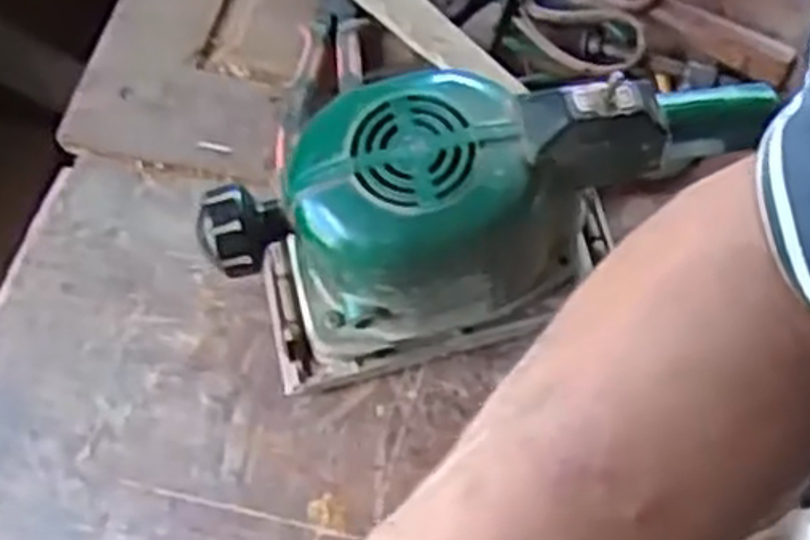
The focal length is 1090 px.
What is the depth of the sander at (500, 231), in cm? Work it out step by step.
Endpoints: (207, 258), (779, 100)
Real span ≈ 33.0 cm
Apparent span = √((779 - 207)² + (258 - 100)²) = 593 px
Depth = focal length · real span / apparent span = 1090 · 33.0 / 593 = 60.7 cm
